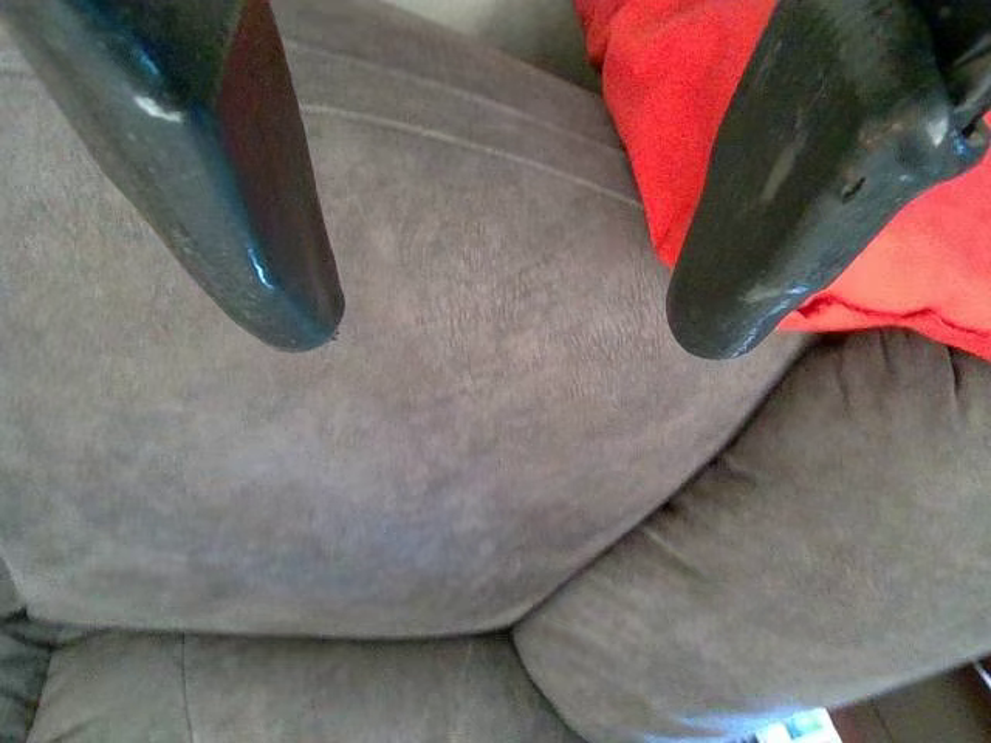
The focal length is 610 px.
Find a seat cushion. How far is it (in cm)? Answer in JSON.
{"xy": [118, 688], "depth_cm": 54.1}
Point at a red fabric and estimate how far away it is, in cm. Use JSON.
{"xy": [672, 58], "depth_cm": 33.0}
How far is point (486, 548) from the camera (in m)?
0.487
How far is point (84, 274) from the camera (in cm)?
28.1
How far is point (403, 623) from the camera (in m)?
0.594
